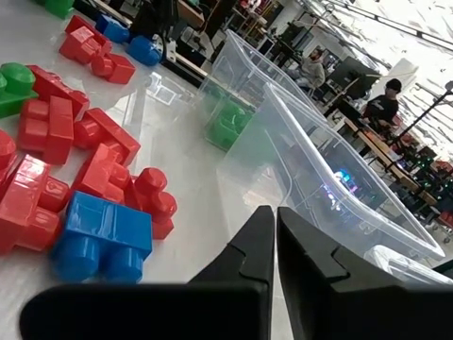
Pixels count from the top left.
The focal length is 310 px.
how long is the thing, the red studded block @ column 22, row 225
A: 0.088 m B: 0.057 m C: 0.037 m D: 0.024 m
B
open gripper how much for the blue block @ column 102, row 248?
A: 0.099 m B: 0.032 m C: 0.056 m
C
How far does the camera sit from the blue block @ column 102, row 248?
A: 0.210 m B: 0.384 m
A
